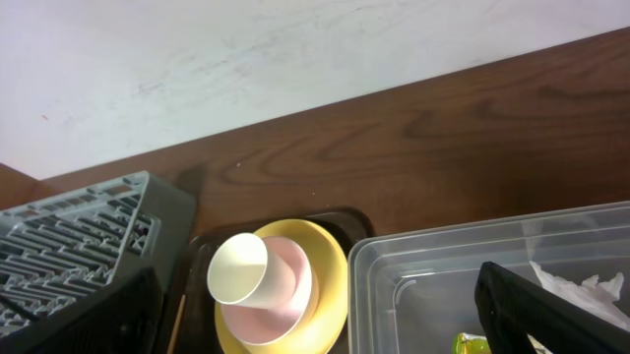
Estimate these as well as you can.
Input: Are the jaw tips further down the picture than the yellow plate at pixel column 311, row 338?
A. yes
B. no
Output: B
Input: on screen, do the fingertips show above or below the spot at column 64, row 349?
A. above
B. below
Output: A
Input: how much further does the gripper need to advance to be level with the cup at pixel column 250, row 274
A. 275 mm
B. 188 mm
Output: B
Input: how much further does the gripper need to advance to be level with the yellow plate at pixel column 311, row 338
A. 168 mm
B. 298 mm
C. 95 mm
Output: A
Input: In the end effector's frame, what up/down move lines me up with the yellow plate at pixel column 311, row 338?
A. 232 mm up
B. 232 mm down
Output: B
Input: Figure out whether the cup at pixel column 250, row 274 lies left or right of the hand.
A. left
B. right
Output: A
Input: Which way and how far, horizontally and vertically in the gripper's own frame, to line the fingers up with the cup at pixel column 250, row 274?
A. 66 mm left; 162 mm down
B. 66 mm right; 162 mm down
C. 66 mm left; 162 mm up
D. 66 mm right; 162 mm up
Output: A
